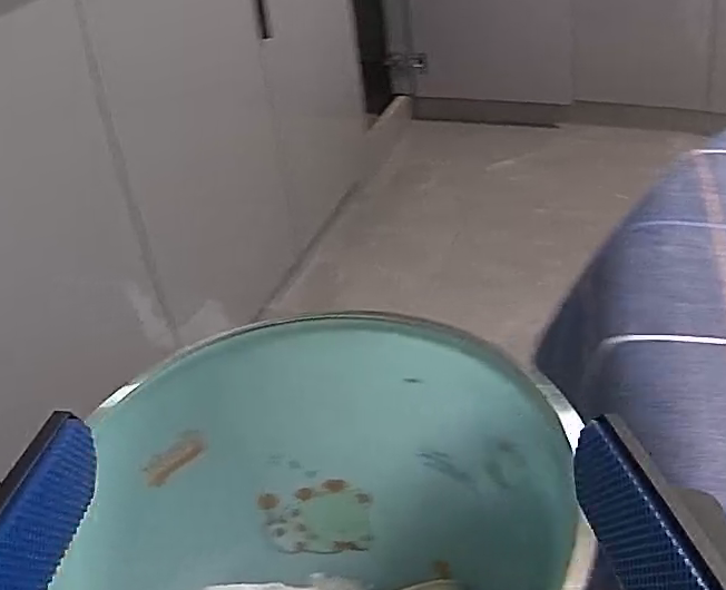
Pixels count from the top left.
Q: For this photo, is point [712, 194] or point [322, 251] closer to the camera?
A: point [712, 194]
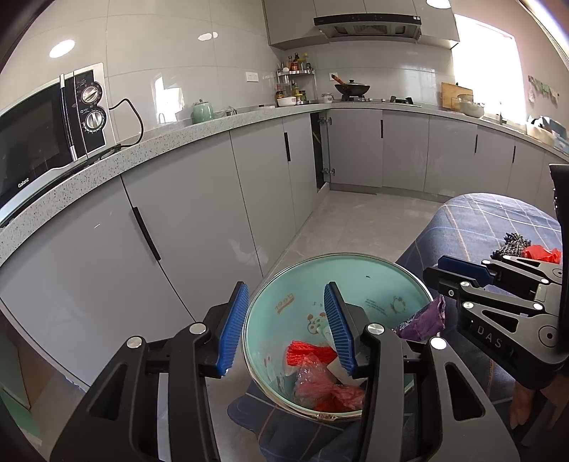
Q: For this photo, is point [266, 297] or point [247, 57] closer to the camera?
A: point [266, 297]
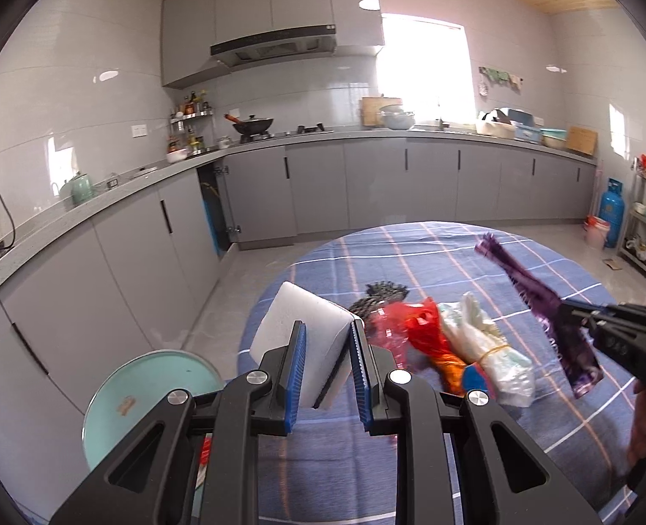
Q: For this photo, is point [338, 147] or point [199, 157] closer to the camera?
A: point [199, 157]
